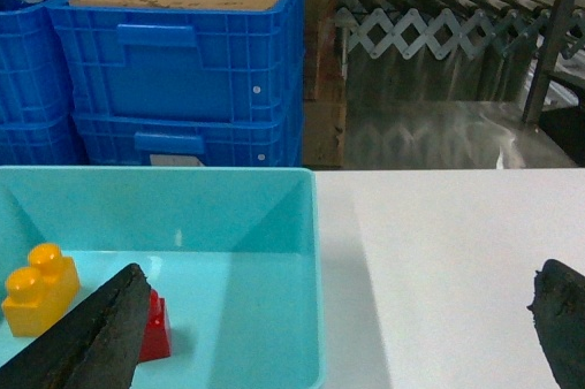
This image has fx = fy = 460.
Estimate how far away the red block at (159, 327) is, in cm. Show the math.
True span: about 4.7 cm
Opposite edges: (154, 359), (164, 300)
Apparent span = sqrt((164 - 154)^2 + (359 - 300)^2) = 60 px
Depth = focal length * true span / apparent span = 460 * 4.7 / 60 = 36.0 cm
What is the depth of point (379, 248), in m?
0.50
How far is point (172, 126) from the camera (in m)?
0.67
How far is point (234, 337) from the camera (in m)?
0.39
